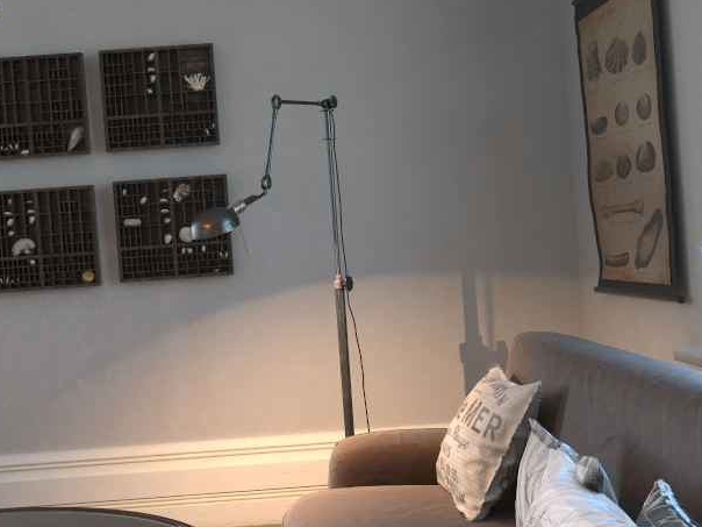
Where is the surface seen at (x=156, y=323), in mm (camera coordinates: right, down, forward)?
(-807, 251, 4228)

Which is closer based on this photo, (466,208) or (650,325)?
(650,325)

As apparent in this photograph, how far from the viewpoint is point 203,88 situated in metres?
4.22

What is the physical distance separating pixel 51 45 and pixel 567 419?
2.72 meters

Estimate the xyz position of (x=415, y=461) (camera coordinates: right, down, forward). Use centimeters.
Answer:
(19, 58, 306)

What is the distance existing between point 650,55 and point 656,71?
67 mm

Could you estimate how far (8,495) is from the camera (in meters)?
4.14

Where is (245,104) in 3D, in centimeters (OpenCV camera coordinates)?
(-44, -66, 425)

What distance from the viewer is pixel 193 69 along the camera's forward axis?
13.8 ft

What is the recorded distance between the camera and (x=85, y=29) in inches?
165

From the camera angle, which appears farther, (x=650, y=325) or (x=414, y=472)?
(x=650, y=325)

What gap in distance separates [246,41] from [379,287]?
1.16m

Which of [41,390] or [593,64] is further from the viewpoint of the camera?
[41,390]

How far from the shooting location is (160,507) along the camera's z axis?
4.20 meters

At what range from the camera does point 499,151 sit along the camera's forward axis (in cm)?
435

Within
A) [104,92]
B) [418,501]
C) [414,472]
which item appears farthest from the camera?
[104,92]

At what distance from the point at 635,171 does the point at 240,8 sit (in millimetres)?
1734

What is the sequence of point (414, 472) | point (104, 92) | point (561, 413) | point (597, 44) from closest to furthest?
point (561, 413) < point (414, 472) < point (597, 44) < point (104, 92)

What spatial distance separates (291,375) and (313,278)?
0.41m

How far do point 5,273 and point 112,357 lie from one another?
557 mm

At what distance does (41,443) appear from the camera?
13.7 feet

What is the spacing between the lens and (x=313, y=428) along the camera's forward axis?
4.30 m

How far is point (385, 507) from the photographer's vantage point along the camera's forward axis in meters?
2.70
